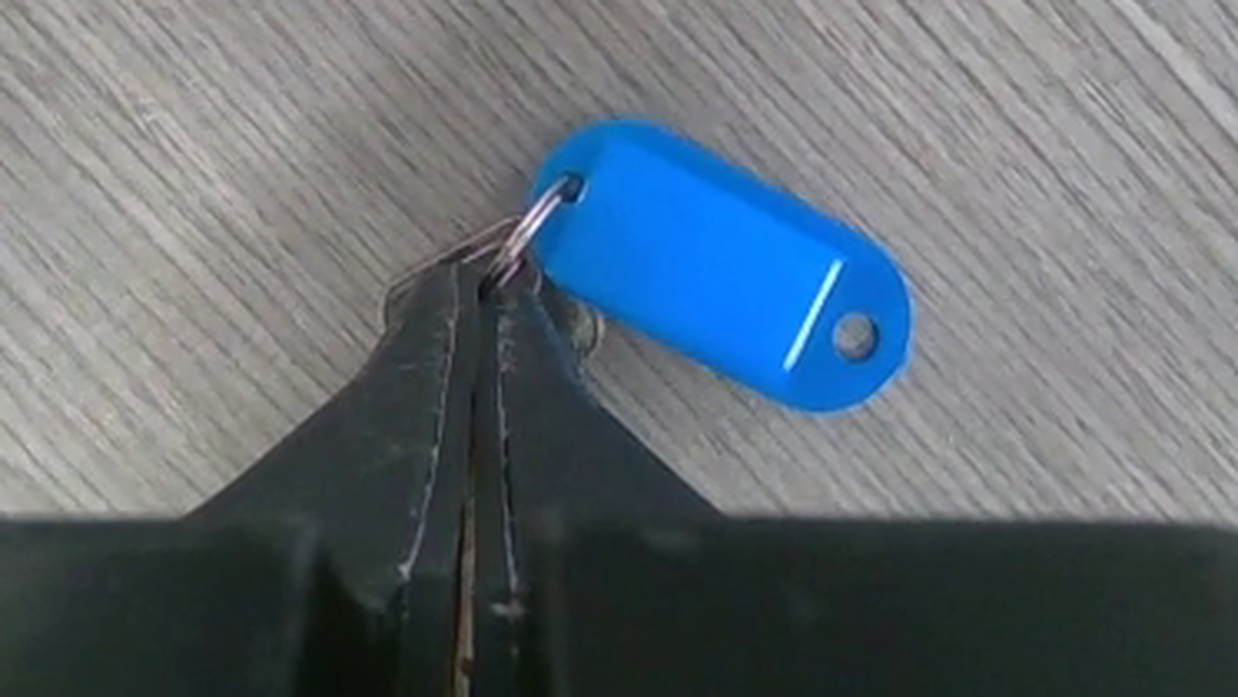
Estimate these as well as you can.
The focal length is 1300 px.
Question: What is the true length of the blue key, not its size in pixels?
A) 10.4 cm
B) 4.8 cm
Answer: B)

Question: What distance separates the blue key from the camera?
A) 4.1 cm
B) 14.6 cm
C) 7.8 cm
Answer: B)

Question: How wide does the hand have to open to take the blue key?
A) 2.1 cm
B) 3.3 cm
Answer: A)

